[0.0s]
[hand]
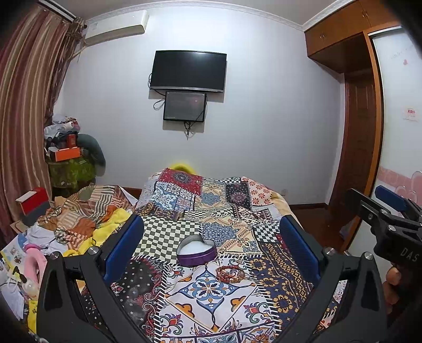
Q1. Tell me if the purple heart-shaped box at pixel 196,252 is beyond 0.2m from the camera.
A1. Yes

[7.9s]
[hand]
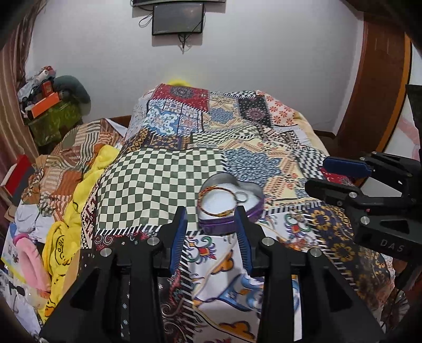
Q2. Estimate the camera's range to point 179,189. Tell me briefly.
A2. Somewhere near 0.3m.

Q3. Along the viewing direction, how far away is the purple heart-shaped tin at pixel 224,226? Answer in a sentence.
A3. The purple heart-shaped tin at pixel 224,226 sits about 0.2m away.

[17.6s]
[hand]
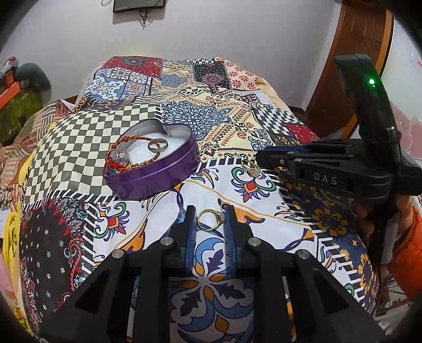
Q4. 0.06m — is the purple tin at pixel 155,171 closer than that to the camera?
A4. No

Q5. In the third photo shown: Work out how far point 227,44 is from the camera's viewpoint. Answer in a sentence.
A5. It's about 1.1m away.

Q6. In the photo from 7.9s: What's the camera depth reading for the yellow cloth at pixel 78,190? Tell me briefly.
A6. Roughly 0.3m.

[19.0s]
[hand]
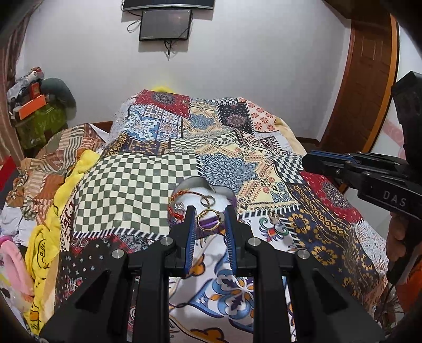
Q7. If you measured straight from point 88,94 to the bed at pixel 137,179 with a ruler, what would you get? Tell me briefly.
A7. Roughly 1.5m.

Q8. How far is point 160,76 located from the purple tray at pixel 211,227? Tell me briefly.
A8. roughly 1.4m

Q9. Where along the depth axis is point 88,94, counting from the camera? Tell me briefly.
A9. 1.1m from the camera.

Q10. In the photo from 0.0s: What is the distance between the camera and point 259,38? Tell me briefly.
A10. Approximately 1.4m.

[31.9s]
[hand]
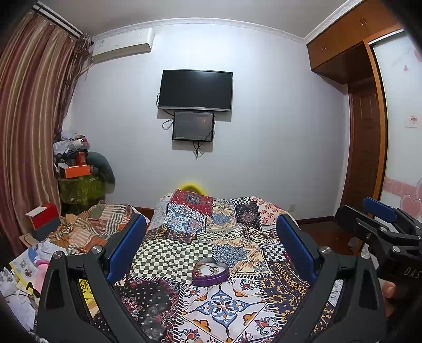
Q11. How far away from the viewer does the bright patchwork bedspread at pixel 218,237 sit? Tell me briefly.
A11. 0.6m, roughly.

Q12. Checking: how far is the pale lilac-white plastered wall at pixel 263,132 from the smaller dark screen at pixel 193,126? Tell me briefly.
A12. Straight line: 0.7m.

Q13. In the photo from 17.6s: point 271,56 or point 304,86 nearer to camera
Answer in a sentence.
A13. It's point 271,56.

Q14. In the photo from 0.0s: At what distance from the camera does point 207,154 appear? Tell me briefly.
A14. Looks like 1.7m.

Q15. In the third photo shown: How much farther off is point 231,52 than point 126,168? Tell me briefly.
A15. 1.1m, approximately.

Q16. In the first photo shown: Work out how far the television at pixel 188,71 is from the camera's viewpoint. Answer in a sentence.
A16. I'd estimate 1.4m.

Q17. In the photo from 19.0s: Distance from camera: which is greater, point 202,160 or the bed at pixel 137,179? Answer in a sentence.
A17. Point 202,160 lies farther out.

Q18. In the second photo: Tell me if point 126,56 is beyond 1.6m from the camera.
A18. No

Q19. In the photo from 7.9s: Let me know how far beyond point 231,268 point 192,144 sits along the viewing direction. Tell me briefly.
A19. Close to 0.2m.

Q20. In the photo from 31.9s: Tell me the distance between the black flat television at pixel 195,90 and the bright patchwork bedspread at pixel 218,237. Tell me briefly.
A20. Estimated: 1.4m.

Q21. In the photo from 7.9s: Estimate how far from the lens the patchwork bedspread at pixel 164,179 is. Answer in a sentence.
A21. The patchwork bedspread at pixel 164,179 sits about 0.3m away.

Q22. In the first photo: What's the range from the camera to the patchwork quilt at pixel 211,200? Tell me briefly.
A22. 0.9m.

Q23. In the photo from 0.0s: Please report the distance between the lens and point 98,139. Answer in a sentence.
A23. That's 1.5m.

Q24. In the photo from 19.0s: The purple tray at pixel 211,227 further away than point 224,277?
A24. Yes

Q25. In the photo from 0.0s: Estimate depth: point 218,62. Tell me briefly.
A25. About 1.4m from the camera.

